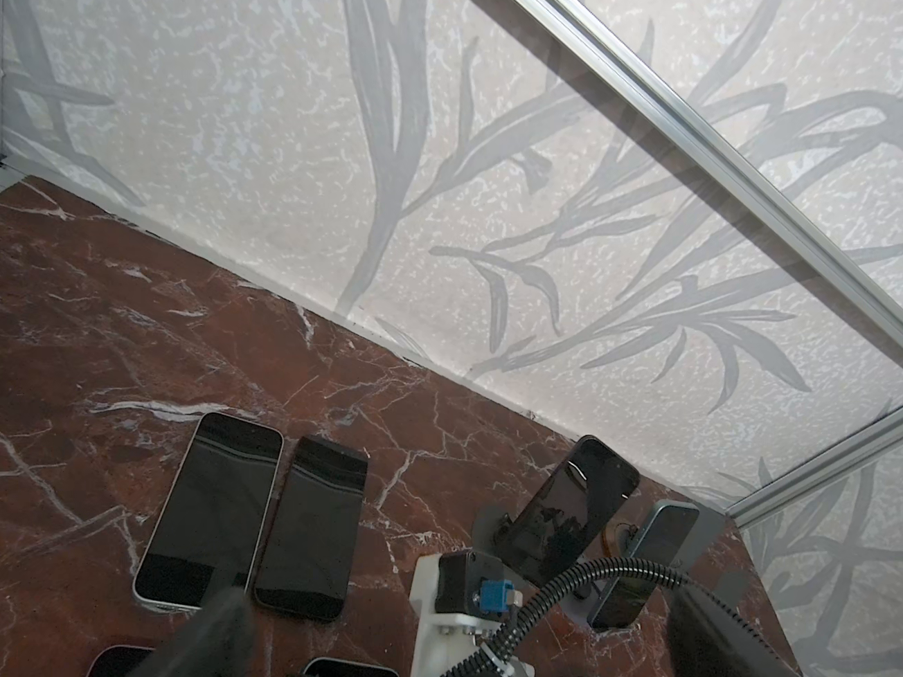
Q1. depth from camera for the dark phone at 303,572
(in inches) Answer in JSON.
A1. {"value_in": 14.6}

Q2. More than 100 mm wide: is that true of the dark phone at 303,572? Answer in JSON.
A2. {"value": false}

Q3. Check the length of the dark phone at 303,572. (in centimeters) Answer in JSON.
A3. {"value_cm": 14.3}

